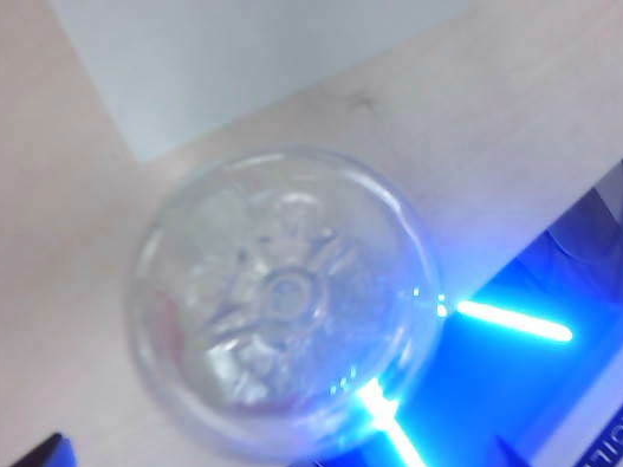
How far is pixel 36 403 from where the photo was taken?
288mm

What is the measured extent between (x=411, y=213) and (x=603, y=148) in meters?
0.14

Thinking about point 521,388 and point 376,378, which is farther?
point 521,388

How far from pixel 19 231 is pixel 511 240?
0.923 feet

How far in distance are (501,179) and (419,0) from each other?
0.12 metres

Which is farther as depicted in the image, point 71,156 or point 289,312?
point 289,312

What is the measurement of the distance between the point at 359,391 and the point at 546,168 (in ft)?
0.60

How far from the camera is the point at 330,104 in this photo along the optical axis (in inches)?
11.98

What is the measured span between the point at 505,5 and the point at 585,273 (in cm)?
109.0

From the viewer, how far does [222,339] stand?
1.001 feet

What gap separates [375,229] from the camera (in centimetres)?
31.8

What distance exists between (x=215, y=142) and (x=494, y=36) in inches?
7.06

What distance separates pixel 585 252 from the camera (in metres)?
1.24

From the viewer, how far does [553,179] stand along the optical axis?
13.41 inches

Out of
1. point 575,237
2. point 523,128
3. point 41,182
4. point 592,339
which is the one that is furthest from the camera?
point 575,237

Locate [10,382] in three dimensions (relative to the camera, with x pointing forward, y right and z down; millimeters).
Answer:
(284, -156, 77)

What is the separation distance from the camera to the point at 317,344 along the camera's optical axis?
0.31 metres

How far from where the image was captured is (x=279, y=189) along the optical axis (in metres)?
0.30

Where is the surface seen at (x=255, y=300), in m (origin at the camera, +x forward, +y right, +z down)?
(0.306, -0.031, 0.038)

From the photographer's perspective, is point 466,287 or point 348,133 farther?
point 466,287

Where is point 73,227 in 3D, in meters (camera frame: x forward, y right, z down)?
(0.283, -0.123, -0.003)

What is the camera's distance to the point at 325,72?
0.30 metres

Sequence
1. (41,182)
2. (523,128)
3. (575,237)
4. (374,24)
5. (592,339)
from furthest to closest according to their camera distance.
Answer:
(575,237), (592,339), (523,128), (374,24), (41,182)
